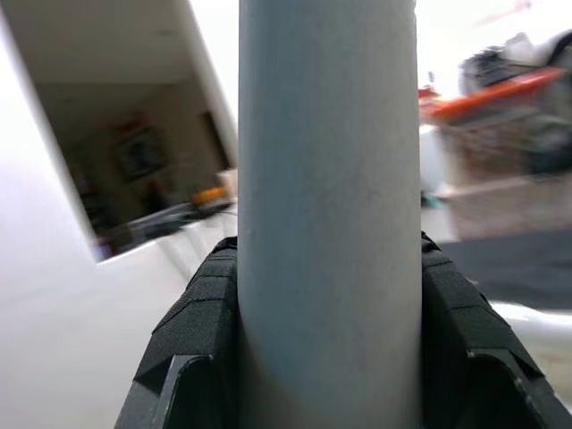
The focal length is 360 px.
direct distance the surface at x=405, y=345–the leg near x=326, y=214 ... 2.9 centimeters
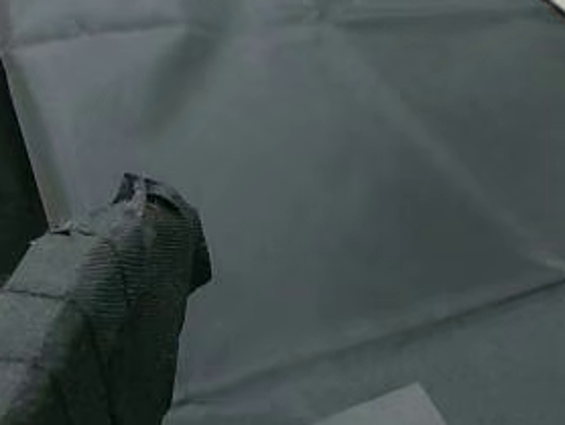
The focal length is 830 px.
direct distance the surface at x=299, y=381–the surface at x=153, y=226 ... 13.3 centimeters
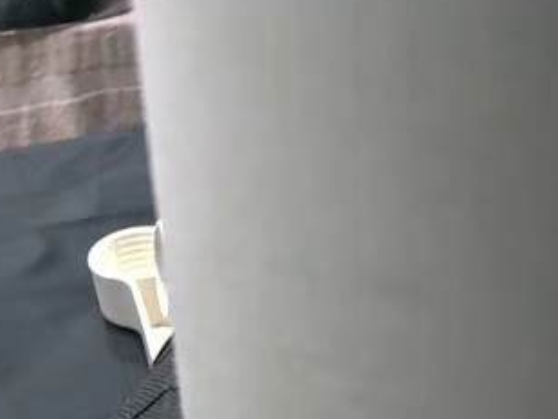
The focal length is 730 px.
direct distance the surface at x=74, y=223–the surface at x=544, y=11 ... 48.4 centimeters
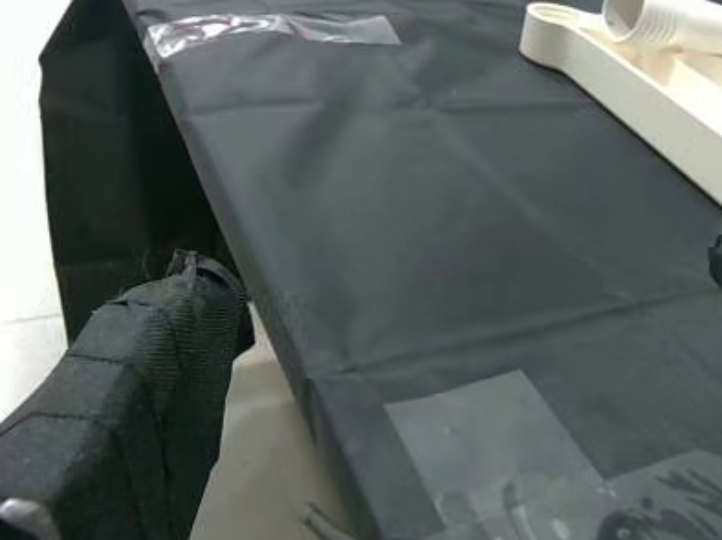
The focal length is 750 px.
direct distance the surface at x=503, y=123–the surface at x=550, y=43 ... 14.0 centimeters
